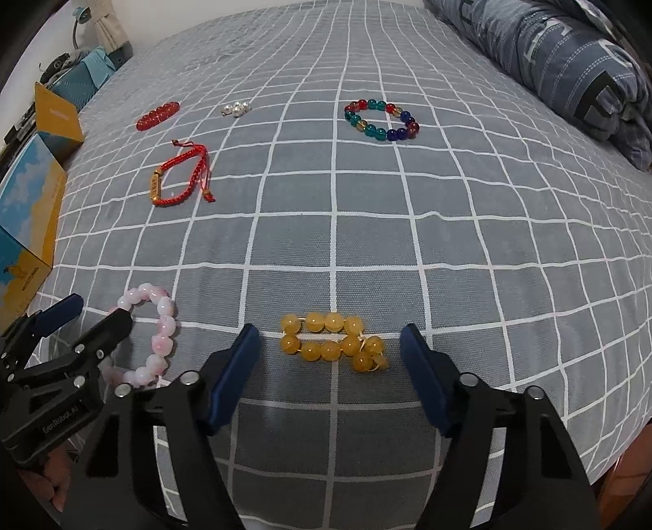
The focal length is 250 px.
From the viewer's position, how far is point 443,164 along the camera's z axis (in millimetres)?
172

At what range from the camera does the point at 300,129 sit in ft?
0.635

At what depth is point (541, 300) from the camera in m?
0.121

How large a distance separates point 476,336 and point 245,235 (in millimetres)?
146

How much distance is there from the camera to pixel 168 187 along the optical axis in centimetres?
17.0

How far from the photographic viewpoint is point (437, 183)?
16.3 cm

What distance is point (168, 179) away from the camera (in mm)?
175

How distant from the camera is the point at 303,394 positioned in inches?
4.19

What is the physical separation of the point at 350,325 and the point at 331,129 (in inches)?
6.38

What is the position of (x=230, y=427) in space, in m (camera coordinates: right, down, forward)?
(-0.050, 0.080, 0.097)

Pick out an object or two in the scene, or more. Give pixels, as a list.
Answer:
- yellow bead bracelet [334, 342]

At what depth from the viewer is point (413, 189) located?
160 mm

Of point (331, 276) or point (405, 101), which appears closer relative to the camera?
point (331, 276)

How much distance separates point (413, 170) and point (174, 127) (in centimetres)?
27.2

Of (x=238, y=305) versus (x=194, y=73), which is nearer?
(x=238, y=305)

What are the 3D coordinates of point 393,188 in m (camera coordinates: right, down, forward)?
(0.041, -0.052, 0.161)

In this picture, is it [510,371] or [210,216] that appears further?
[210,216]

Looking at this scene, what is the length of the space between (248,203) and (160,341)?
0.103 metres
